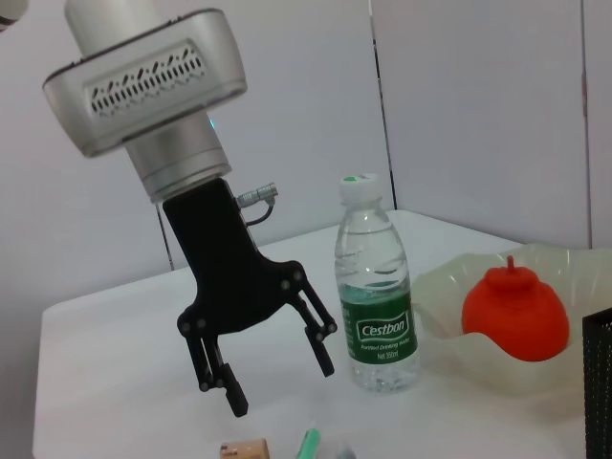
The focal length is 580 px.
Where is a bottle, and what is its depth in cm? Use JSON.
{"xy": [373, 277], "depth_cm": 45.1}
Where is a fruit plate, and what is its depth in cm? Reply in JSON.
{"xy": [579, 274], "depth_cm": 55.7}
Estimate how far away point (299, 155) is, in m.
0.945
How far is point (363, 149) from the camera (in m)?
0.987
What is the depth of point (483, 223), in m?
0.836
